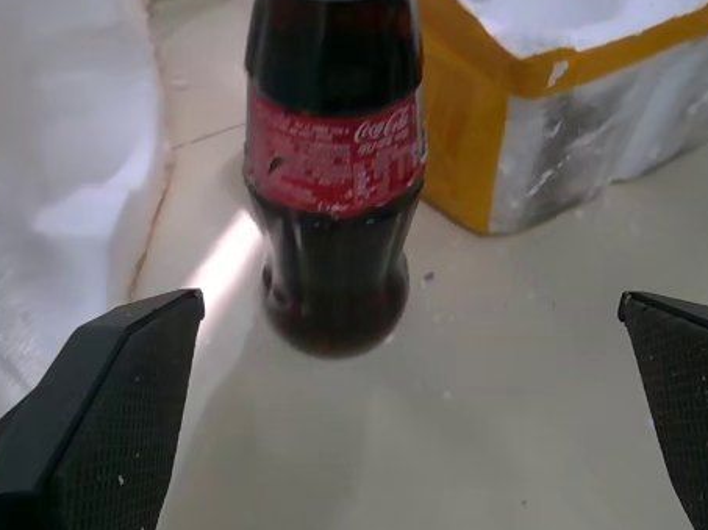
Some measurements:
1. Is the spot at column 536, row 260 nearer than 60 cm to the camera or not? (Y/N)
Y
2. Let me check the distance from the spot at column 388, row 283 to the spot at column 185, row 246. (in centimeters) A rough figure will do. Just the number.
10
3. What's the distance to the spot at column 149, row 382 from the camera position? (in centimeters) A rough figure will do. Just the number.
8
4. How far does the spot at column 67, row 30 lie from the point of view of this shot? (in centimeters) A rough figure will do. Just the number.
21
